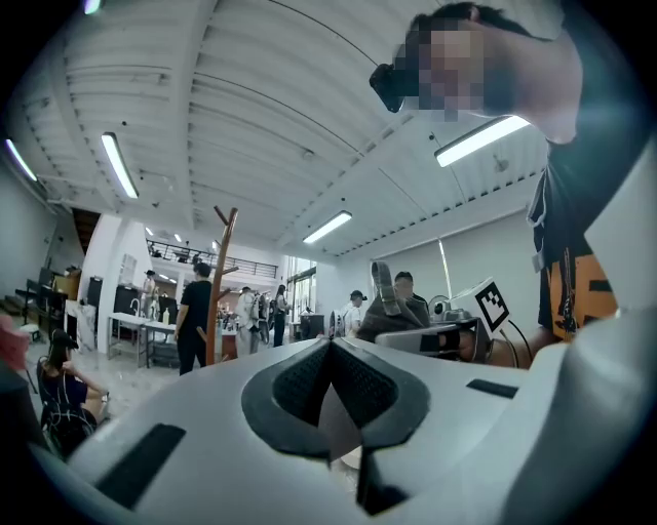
please estimate depth for the spot at [314, 185] 6.5 feet.
Could you check which is nearer to the camera, the spot at [429, 206] or the spot at [358, 135]? The spot at [358, 135].
Is the separation between the spot at [208, 350] and the camera under 0.9 feet? Answer yes or no. No.
How far back from the spot at [226, 347] is the spot at [270, 244] along the optical axis? 4.7 feet.
Could you estimate how far the spot at [210, 304] is from the camera? 1.7 feet.
